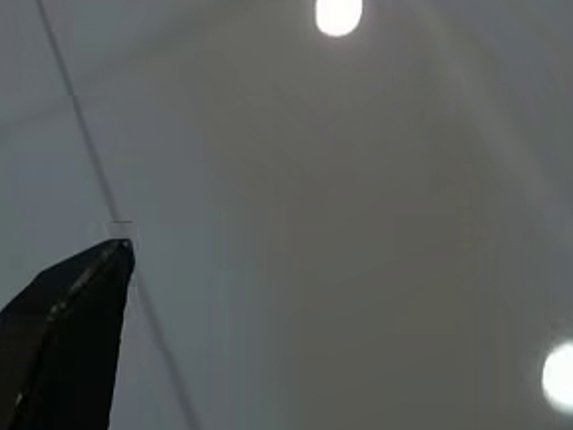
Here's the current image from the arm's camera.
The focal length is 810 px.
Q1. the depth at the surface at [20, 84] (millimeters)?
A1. Maybe 877 mm.

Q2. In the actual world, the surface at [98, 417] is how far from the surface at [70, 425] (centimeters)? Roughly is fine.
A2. 1 cm or so.

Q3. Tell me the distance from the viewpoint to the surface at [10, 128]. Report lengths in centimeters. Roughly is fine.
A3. It's about 87 cm away.

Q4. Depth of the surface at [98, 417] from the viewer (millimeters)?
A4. That's 96 mm.

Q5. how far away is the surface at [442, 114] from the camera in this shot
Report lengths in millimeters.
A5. The surface at [442, 114] sits about 809 mm away.

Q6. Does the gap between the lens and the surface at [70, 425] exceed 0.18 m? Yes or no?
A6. no

